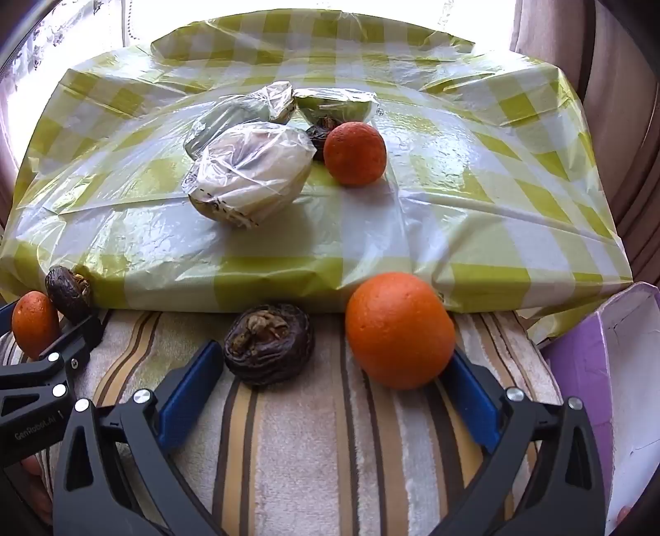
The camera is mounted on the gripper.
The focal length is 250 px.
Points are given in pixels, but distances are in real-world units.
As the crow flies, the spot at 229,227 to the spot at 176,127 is 22 cm.
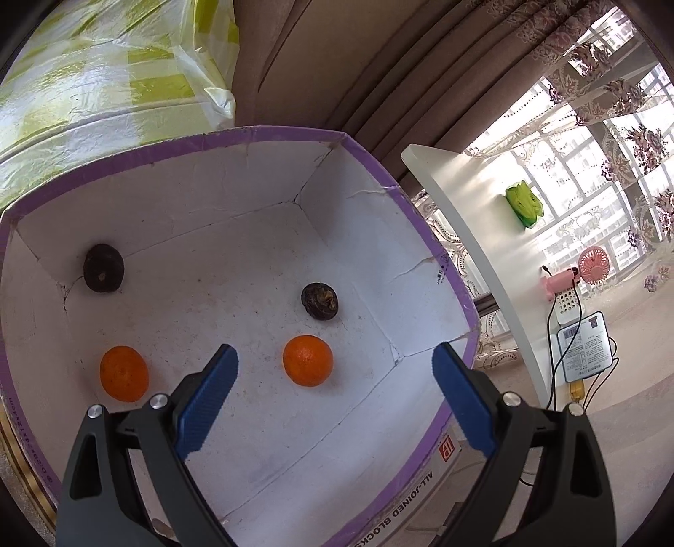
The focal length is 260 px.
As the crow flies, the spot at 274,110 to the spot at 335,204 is 49 cm.
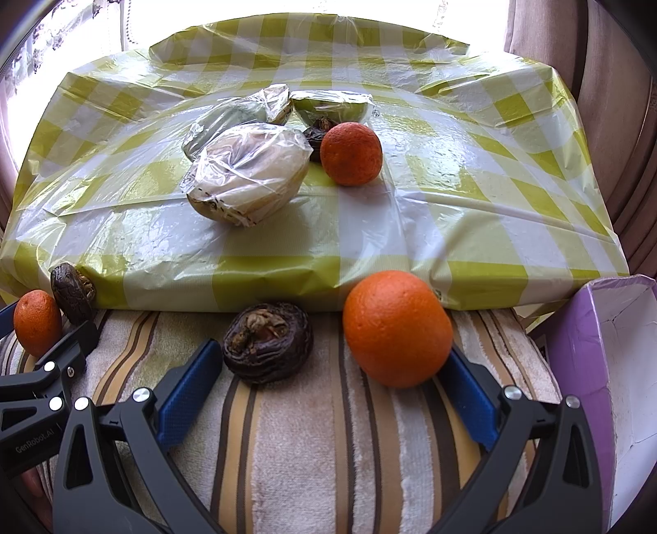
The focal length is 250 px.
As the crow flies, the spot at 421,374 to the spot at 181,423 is 8 cm.
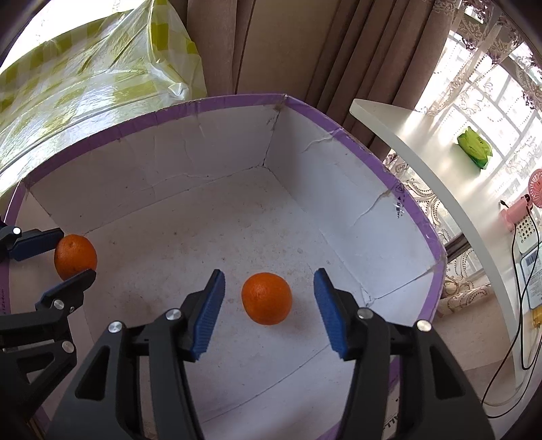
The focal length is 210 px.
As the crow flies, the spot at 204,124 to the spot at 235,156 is 7 cm.
